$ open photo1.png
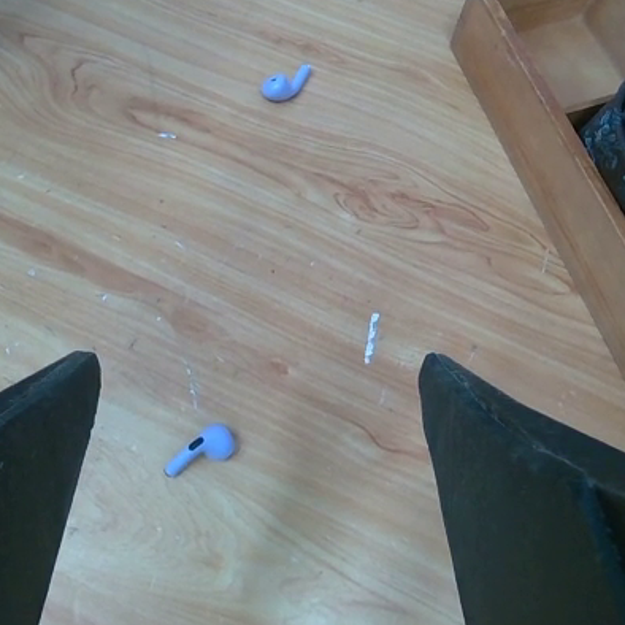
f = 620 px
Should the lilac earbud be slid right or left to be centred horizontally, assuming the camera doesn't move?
Right.
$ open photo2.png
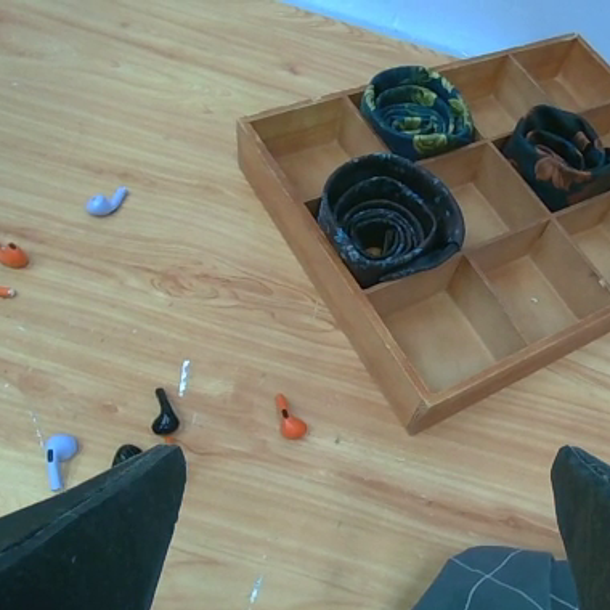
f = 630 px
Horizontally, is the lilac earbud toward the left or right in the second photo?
Left.
